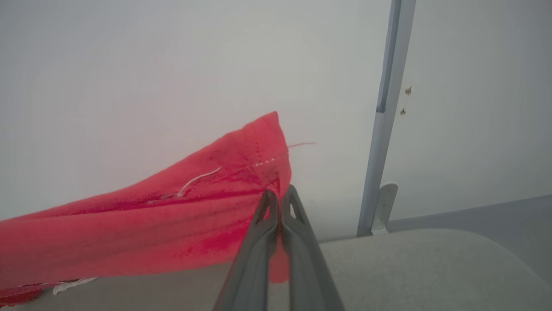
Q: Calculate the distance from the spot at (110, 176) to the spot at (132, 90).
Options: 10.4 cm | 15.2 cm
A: 15.2 cm
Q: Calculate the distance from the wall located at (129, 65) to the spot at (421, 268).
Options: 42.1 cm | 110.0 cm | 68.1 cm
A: 42.1 cm
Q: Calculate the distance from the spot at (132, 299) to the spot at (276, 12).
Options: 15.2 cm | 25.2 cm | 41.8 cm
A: 41.8 cm
